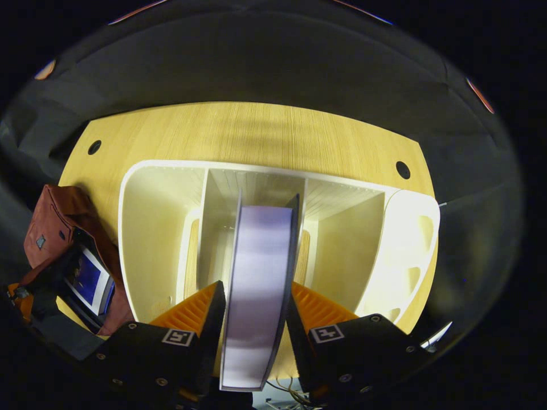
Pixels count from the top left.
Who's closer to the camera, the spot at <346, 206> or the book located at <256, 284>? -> the book located at <256, 284>
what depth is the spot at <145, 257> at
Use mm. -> 174 mm
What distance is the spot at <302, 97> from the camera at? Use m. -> 0.333 m
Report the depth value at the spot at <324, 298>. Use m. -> 0.107 m
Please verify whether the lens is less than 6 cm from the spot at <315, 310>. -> nope
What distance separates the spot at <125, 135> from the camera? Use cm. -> 32.2 cm
